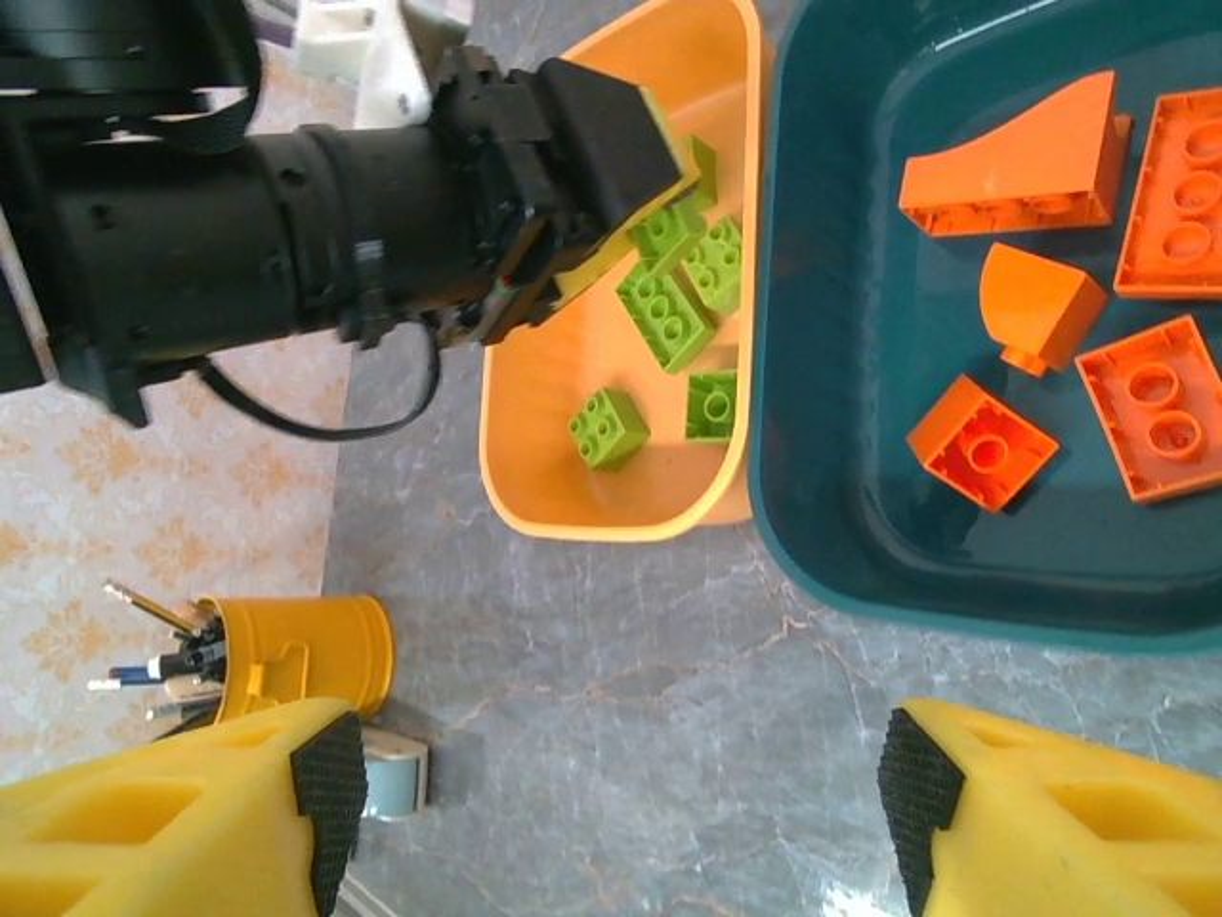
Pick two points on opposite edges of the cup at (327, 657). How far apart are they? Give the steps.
Physical size ≈ 11.4 cm
Opposite edges: (225, 660), (393, 656)
Size in the image = √((393 - 225)² + (660 - 656)²) = 168 px
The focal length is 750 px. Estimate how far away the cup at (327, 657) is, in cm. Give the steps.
Distance = focal length · physical size / size in the image = 750 · 11.4 / 168 = 50.9 cm
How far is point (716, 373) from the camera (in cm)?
33.4
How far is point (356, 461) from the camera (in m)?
0.61
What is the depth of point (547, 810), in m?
0.41
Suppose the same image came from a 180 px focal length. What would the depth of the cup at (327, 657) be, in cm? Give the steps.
Distance = focal length · physical size / size in the image = 180 · 11.4 / 168 = 12.2 cm
